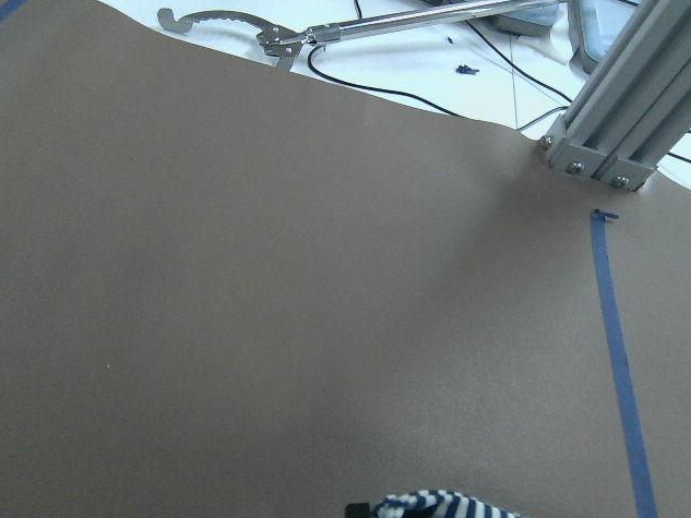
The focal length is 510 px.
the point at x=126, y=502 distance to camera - 183 millimetres
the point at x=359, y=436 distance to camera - 214 millimetres
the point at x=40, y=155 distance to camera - 266 millimetres
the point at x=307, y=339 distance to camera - 236 millimetres
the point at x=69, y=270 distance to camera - 232 millimetres
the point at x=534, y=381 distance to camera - 248 millimetres
